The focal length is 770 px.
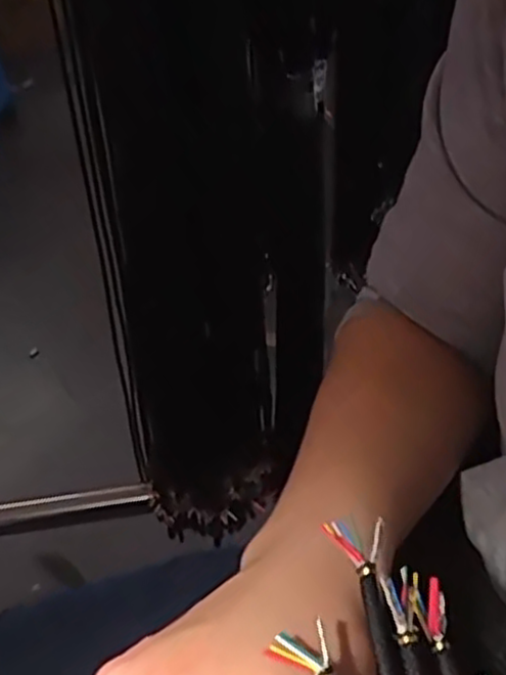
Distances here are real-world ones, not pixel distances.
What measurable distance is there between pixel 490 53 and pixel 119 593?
0.419 metres

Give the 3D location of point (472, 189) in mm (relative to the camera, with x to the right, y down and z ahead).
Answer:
(84, -56, 290)

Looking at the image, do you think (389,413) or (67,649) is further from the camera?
(67,649)

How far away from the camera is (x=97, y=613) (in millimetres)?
515

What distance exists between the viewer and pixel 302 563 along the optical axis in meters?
0.226

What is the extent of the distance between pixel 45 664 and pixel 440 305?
336 mm

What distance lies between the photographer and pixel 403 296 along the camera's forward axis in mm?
360

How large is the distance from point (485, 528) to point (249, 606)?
155 millimetres

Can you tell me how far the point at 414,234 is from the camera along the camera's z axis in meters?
0.345

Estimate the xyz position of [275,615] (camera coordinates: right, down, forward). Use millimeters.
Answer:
(6, 75, 207)

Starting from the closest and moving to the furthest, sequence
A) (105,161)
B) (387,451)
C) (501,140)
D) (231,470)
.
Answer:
(501,140) < (387,451) < (105,161) < (231,470)

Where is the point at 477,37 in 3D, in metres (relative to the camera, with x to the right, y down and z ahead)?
(0.075, -0.100, 0.253)

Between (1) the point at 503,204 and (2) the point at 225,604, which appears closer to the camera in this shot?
(2) the point at 225,604

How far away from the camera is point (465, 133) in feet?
0.921

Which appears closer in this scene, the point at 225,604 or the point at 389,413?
the point at 225,604

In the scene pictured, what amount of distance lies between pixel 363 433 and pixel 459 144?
11.6 cm

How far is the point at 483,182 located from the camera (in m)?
0.282

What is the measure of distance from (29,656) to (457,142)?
400mm

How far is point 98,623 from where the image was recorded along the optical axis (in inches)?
20.02

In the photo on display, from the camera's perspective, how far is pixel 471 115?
27.3 centimetres

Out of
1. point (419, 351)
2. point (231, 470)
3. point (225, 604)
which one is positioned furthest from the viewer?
point (231, 470)

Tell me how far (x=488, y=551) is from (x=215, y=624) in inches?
6.11

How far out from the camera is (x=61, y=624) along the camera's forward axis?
507 mm
